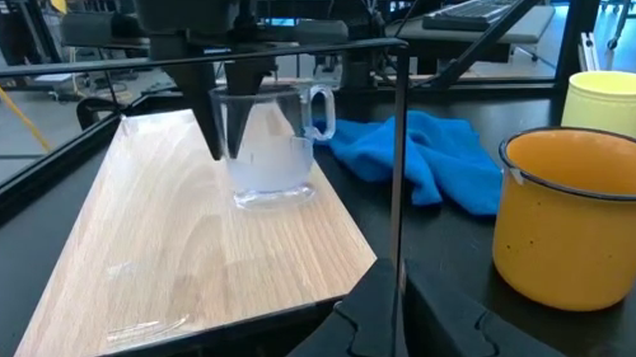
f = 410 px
Operator: Is the orange mug seen at column 584, row 172 outside the sphere of radius 400 mm centered on the gripper fingertips? Reply YES or NO.
Robot: NO
Operator: From what you can see on screen, is the orange mug seen at column 584, row 172 up or down from the yellow mug seen at column 616, row 98?
Robot: down
Operator: For the gripper to line itself up with the yellow mug seen at column 616, row 98, does it need to move left or right?
Robot: right
